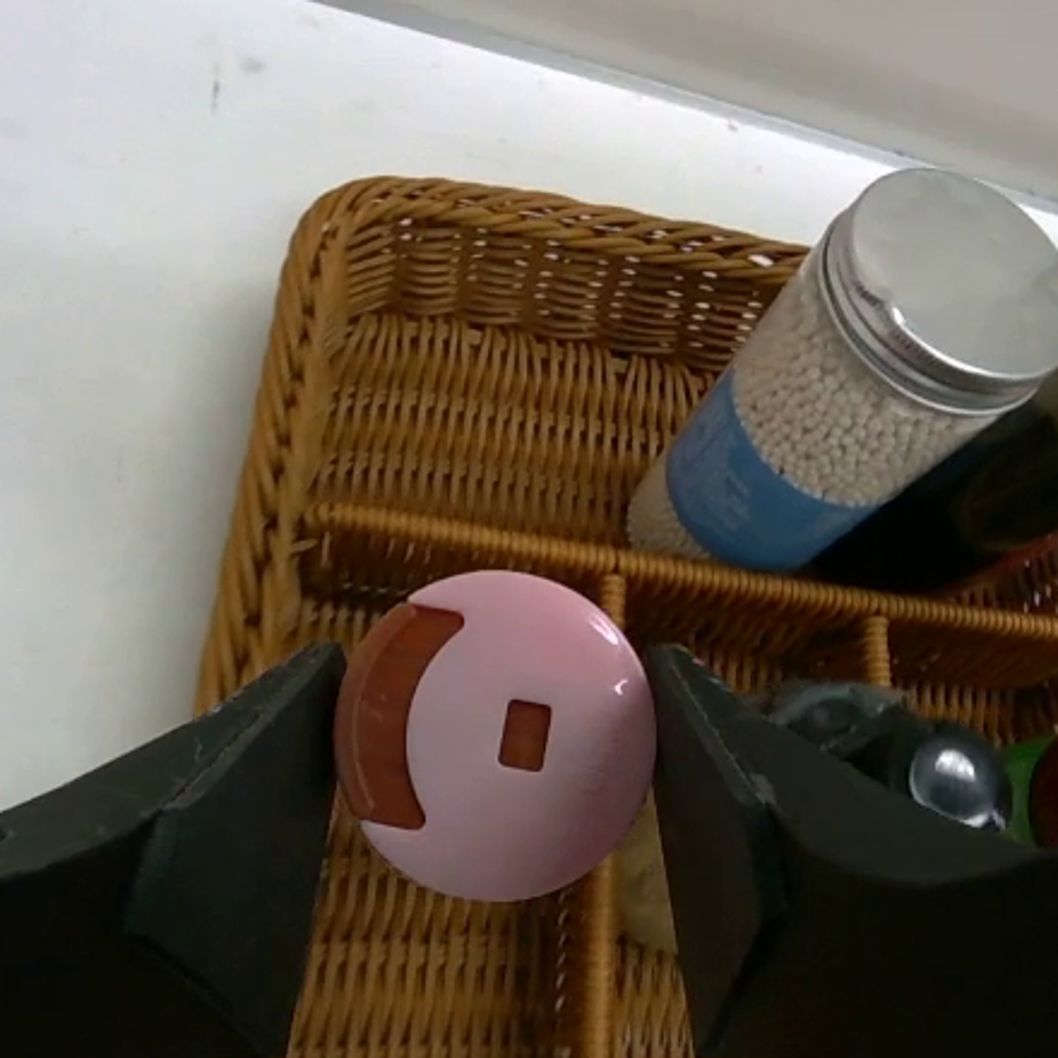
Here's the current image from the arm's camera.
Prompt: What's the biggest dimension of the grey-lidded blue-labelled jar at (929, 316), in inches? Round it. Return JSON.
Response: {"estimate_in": 5}

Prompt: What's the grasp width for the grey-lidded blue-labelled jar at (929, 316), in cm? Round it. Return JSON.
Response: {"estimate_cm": 5}

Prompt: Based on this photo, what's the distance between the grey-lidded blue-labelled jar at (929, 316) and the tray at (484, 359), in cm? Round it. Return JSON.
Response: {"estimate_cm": 18}

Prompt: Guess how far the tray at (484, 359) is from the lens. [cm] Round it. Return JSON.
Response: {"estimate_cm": 34}

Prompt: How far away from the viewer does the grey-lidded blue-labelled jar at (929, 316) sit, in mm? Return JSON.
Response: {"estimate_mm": 196}

